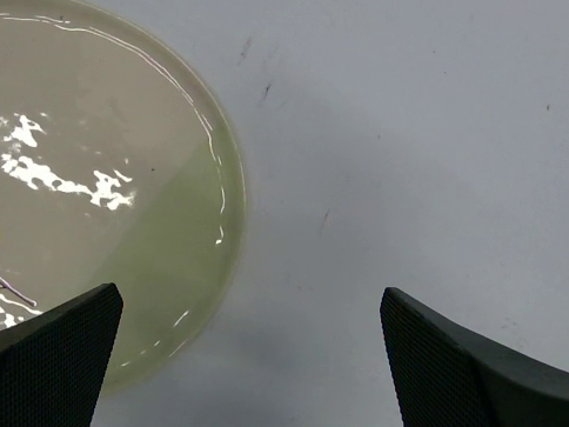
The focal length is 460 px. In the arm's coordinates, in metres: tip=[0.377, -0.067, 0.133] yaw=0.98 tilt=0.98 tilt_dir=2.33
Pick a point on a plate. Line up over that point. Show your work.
Plate: at (65, 159)
Spot straight below the gripper: (191, 282)
Error right in the picture ≈ -0.069 m
Error up in the picture ≈ 0.066 m
Picture right, in the arm's axes = (cos(yaw), sin(yaw)) = (cos(0.98), sin(0.98)) = (0.557, 0.830)
Picture up, in the arm's axes = (-sin(yaw), cos(yaw)) = (-0.830, 0.557)
Move = error right × picture right + error up × picture up = -0.069 × (0.557, 0.830) + 0.066 × (-0.830, 0.557) = (-0.093, -0.021) m
Target = tip + move = (0.377, -0.067) + (-0.093, -0.021) = (0.284, -0.088) m
Length of the move = √((-0.093)² + (-0.021)²) = 0.095 m
Lined up before the move (within 0.02 m)? 0.095 ≥ 0.02, so no
